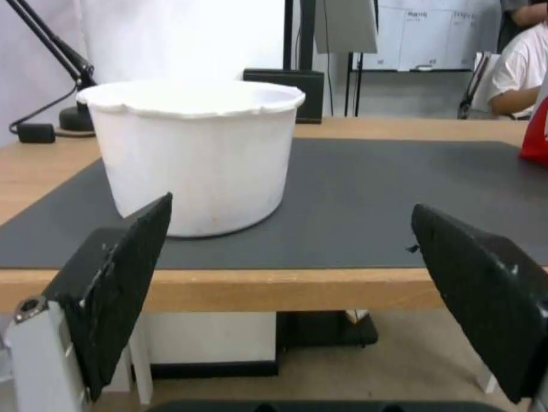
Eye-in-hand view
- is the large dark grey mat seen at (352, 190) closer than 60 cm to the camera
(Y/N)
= Y
